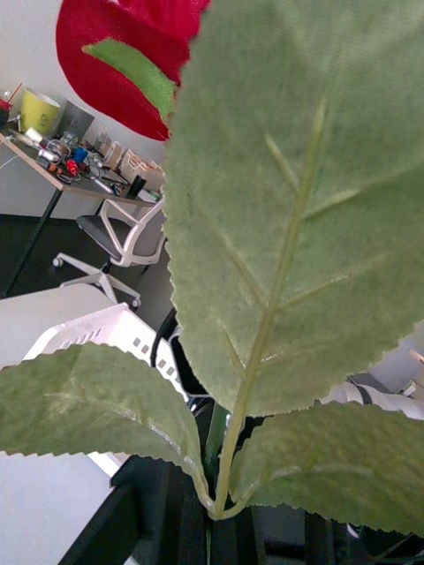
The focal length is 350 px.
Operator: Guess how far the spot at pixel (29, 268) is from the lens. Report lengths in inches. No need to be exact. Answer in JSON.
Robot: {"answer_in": 89}
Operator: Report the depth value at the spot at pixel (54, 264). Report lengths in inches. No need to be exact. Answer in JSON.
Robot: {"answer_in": 99}
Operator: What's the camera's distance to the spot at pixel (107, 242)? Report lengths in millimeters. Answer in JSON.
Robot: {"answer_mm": 2153}
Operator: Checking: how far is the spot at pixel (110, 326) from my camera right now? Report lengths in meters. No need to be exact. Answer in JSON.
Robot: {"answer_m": 0.77}
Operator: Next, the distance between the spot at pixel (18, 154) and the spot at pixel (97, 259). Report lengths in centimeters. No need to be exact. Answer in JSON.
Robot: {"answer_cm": 135}
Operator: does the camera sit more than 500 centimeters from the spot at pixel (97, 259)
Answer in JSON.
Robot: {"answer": false}
